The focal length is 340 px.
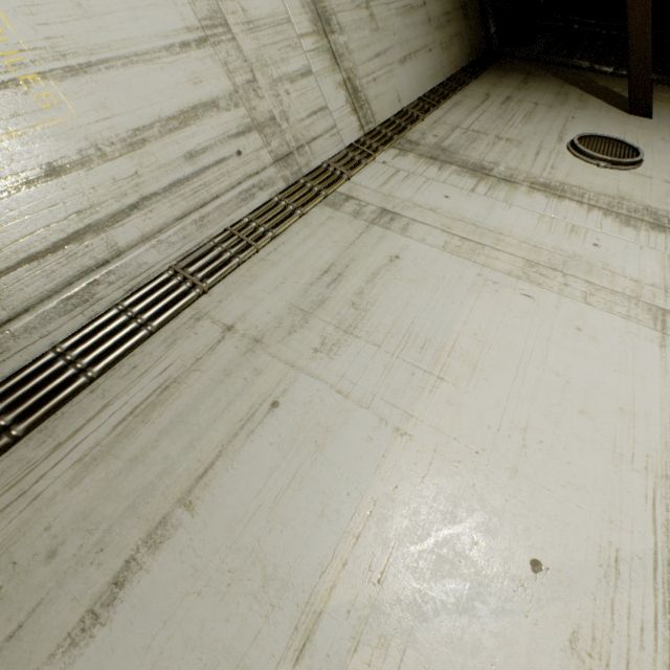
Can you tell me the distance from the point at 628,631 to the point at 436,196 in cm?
324

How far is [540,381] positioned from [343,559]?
1.50 m

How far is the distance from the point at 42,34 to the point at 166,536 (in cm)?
281

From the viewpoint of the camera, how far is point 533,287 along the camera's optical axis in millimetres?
2539

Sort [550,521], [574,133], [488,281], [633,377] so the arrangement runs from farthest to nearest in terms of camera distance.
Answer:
[574,133] > [488,281] > [633,377] > [550,521]

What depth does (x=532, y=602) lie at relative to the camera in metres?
1.35

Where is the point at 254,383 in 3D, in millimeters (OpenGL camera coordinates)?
(-459, -279, -1918)

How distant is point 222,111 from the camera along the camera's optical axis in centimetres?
272

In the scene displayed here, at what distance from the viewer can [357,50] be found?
13.0 ft

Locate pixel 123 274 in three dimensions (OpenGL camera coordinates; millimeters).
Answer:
(-1399, 397, -2211)

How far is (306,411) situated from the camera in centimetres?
182

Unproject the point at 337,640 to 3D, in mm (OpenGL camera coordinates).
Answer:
(10, -1142, -1254)

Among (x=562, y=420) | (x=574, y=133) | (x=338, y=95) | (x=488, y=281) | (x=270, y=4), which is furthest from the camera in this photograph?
(x=574, y=133)

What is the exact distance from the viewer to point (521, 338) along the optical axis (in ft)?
7.27

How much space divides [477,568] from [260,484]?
1011 mm

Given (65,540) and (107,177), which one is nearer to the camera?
(65,540)

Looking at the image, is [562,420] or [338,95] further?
[338,95]

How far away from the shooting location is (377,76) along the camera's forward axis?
4.25 meters

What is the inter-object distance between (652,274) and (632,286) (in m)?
0.29

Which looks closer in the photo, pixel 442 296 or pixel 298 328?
pixel 298 328

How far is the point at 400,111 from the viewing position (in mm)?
4453

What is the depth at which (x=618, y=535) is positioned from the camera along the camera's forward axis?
59.6 inches

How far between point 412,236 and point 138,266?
2131 mm
